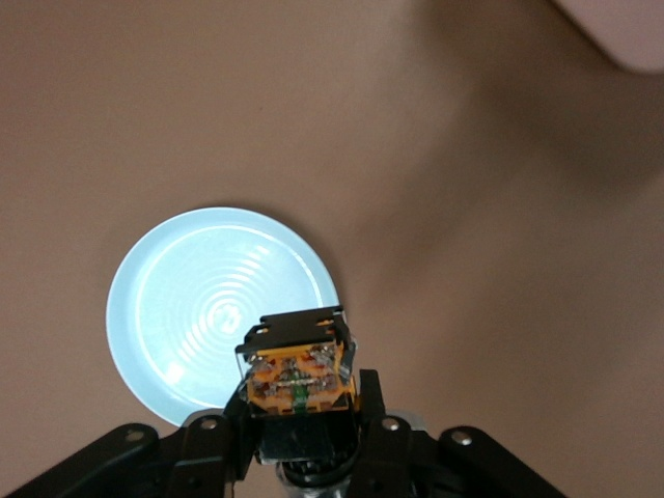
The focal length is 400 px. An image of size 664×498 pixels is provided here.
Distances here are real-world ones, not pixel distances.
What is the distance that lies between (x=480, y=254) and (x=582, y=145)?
0.12m

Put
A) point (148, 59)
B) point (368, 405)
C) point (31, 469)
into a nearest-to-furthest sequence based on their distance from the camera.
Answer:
point (368, 405), point (148, 59), point (31, 469)

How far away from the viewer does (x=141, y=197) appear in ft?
1.06

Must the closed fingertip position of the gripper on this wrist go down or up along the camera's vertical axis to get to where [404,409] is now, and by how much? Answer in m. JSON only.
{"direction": "down", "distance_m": 0.072}

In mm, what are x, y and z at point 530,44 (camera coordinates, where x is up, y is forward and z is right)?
(169, 321, 158)

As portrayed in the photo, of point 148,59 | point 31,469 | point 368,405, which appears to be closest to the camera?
point 368,405

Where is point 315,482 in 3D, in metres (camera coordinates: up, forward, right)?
(-0.076, 0.133, -0.006)

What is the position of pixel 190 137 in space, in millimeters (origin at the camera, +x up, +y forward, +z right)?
(93, 321, -116)

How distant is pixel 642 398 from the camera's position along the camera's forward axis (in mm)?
351

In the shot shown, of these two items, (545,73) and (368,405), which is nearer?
(368,405)

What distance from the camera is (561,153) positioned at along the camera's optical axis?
1.082 feet

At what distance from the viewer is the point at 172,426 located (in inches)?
13.44

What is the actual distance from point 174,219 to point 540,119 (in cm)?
30.3

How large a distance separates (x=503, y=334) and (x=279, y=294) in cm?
19.3

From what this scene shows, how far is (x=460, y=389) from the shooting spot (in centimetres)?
34.6

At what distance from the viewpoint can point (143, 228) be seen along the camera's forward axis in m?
0.33

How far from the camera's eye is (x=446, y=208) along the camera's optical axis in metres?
0.33

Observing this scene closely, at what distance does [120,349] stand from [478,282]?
297 mm

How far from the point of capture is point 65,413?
0.34 m

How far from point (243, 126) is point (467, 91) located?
0.18 m

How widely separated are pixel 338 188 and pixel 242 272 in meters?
0.10

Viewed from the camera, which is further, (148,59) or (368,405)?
(148,59)

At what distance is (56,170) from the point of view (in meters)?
0.32

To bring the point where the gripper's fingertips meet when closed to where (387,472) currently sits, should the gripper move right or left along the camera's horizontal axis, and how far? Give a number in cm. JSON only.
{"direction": "right", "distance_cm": 2.2}

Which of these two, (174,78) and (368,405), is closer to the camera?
(368,405)

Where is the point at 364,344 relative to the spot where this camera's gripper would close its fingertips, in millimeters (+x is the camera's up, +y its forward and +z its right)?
(-15, 176, 35)

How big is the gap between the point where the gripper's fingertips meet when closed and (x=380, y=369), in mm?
189
